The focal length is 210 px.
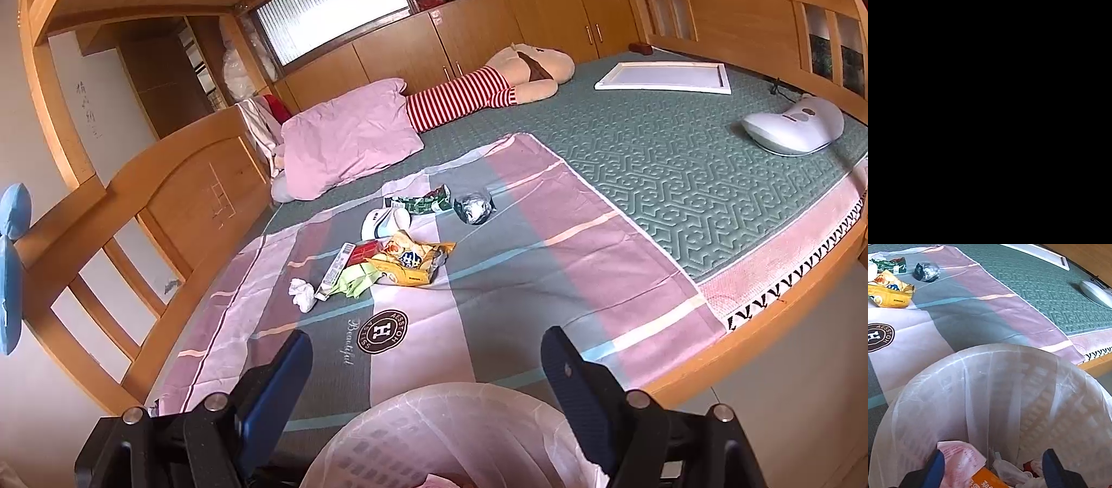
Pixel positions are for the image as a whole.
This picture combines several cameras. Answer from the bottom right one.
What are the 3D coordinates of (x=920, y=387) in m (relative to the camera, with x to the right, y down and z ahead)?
(-0.070, 0.020, 0.201)

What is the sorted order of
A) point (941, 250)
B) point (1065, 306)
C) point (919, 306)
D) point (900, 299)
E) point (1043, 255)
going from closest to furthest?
point (900, 299) < point (919, 306) < point (1065, 306) < point (941, 250) < point (1043, 255)

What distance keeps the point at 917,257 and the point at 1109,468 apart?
0.78 meters

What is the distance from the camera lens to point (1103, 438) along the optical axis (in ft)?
0.74

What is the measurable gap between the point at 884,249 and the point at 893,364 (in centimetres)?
68.6

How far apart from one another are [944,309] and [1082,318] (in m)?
0.43

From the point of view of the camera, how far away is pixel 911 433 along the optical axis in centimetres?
20.3

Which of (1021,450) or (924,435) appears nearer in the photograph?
(924,435)

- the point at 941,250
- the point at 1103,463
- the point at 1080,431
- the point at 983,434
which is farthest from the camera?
the point at 941,250

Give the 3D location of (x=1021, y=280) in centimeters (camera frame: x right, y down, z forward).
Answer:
(10.8, -30.5, 69.0)

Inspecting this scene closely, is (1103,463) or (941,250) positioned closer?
(1103,463)

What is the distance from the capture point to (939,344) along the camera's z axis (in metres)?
0.35

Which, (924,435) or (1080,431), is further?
(1080,431)

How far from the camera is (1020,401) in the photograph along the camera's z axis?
297mm

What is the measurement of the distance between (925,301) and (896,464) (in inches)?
14.48

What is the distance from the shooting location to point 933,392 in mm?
220

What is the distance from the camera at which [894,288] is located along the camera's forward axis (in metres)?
0.38

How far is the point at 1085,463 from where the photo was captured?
250 millimetres

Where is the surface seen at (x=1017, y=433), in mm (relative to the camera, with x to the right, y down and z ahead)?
(44, 107, 320)

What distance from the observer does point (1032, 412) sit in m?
0.30

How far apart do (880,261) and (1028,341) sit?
1.505ft

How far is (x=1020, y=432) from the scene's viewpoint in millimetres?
320

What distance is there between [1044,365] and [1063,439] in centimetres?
11.8
